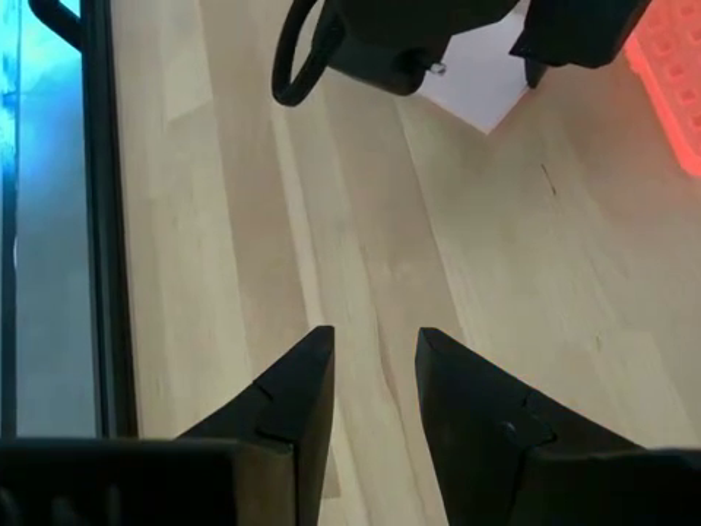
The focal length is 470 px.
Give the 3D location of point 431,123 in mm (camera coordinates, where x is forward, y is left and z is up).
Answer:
(322, -54, 94)

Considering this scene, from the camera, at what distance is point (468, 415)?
74 mm

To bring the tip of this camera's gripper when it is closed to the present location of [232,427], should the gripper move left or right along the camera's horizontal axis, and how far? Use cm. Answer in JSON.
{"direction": "left", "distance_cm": 2.2}

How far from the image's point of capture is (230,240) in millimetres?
352

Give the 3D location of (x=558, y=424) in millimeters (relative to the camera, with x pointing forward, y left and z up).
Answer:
(63, -27, -21)

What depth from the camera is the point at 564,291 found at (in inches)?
10.68

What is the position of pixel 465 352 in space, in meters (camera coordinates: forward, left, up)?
(0.089, -0.021, -0.017)

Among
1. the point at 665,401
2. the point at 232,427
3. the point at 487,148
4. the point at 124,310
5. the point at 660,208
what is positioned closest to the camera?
the point at 232,427

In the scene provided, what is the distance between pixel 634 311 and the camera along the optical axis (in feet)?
0.847

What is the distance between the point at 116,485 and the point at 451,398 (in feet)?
0.189

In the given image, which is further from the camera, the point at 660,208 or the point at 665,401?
the point at 660,208

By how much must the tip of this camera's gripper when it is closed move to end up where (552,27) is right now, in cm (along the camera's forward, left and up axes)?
(10.6, -8.5, 12.6)

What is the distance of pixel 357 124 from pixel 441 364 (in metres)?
0.282

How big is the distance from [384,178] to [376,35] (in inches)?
6.23

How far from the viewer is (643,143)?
0.277m

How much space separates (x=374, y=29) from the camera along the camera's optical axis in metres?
0.166

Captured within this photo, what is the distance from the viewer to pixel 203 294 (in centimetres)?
34.8

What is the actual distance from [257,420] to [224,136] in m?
0.349

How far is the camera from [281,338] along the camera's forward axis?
0.320 metres

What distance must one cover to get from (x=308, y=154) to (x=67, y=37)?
1.089 ft

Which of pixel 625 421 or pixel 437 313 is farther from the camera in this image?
pixel 437 313

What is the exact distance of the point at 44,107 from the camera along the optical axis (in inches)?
72.73

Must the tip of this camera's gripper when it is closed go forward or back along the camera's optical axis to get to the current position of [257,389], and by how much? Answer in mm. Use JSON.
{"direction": "back", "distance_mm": 37}

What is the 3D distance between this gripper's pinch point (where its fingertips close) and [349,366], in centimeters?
19.6

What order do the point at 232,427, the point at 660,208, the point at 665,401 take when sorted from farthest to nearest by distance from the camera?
the point at 660,208, the point at 665,401, the point at 232,427

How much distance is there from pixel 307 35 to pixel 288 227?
0.521 feet

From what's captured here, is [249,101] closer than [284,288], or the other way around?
[284,288]
